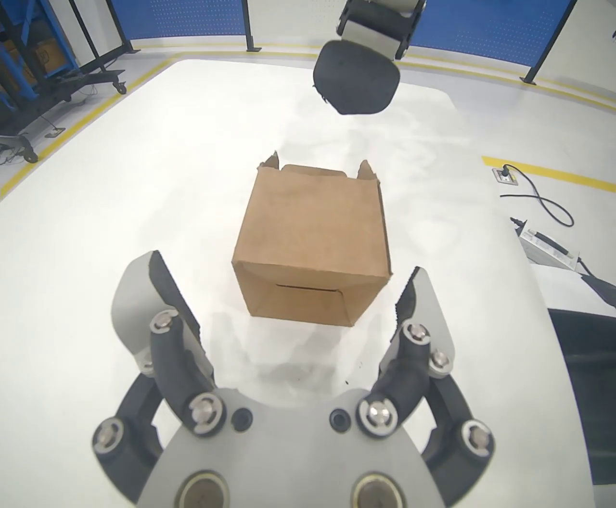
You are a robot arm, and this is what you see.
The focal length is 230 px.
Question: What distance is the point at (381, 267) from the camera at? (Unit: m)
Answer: The point at (381, 267) appears at a camera distance of 0.118 m.

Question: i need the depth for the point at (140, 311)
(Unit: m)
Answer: The camera depth at the point at (140, 311) is 0.078 m.

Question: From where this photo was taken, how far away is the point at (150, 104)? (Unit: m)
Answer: The point at (150, 104) sits 0.377 m from the camera.

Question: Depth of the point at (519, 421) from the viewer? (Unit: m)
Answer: The point at (519, 421) sits 0.144 m from the camera.

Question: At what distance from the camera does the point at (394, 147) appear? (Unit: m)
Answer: The point at (394, 147) lies at roughly 0.326 m from the camera.

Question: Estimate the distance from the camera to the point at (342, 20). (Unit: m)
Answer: The point at (342, 20) has a depth from the camera of 0.149 m.

